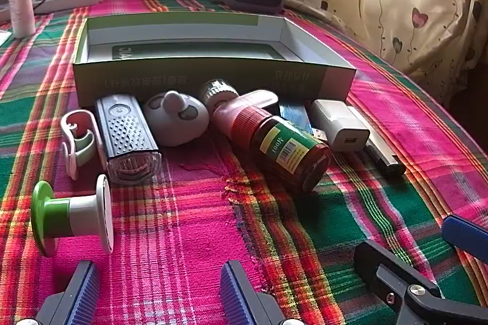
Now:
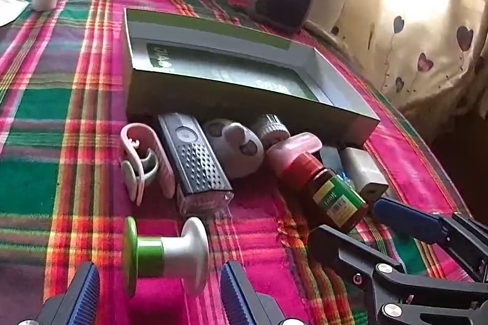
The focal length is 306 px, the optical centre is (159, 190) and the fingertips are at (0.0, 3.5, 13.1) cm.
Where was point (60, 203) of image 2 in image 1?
[11, 187]
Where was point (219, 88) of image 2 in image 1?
[163, 65]
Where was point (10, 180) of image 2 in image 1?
out of view
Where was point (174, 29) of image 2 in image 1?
[140, 27]
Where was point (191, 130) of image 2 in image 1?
[125, 105]
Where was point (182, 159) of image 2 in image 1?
[110, 130]
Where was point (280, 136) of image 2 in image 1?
[226, 97]
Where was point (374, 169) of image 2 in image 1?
[351, 117]
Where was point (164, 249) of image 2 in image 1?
[69, 206]
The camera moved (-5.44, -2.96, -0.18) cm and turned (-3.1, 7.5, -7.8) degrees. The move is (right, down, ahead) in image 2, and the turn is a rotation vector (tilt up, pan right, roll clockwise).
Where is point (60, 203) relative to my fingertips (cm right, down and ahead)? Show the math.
Same point in image 1: (11, 187)
Lens distortion: too large to triangulate
Depth by eye ≈ 15.2 cm
Right of the camera ≈ -5.1 cm
Down from the camera ≈ 0.7 cm
From the fingertips = (right, down, depth) - fingertips = (-5.1, 0.7, 15.2) - (0.0, 3.5, 13.1) = (-5.1, -2.8, 2.1) cm
Between the fingers? no
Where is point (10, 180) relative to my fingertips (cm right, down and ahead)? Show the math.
Same point in image 1: out of view, so can't triangulate
Depth by eye ≈ 15.4 cm
Right of the camera ≈ -8.2 cm
Down from the camera ≈ -0.5 cm
From the fingertips = (right, down, depth) - fingertips = (-8.2, -0.5, 15.4) - (0.0, 3.5, 13.1) = (-8.2, -4.0, 2.3) cm
Between the fingers? no
